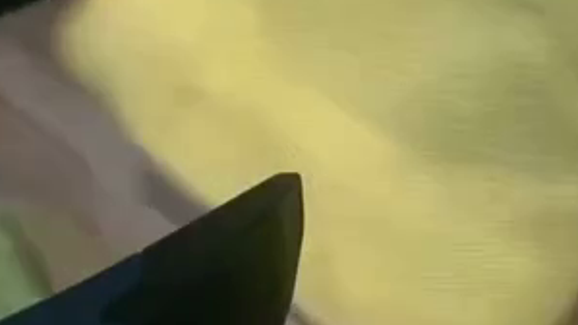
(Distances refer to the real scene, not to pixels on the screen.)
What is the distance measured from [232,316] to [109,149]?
21.2cm

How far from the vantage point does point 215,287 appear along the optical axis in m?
0.08

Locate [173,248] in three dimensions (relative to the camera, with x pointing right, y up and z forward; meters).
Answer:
(-0.013, -0.010, 0.083)

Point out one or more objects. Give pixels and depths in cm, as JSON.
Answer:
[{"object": "cloth", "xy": [461, 31], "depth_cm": 12.8}]

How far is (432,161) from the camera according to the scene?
144mm

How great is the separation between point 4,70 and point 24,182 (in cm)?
6.1

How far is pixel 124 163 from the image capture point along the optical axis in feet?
0.90

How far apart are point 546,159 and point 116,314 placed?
0.09 meters

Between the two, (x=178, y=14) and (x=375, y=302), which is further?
(x=178, y=14)

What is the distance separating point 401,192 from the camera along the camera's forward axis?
0.505 feet

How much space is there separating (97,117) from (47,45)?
47 mm

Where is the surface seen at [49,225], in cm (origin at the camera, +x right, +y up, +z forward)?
(-11.8, -3.0, 35.8)

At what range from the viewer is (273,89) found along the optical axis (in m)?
0.18

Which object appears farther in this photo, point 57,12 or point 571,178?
point 57,12

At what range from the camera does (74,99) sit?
29.6cm

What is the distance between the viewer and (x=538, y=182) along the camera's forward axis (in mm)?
124

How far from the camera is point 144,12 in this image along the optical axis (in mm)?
209

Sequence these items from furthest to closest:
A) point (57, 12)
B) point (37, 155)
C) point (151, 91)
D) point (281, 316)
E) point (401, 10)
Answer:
point (37, 155), point (57, 12), point (151, 91), point (401, 10), point (281, 316)
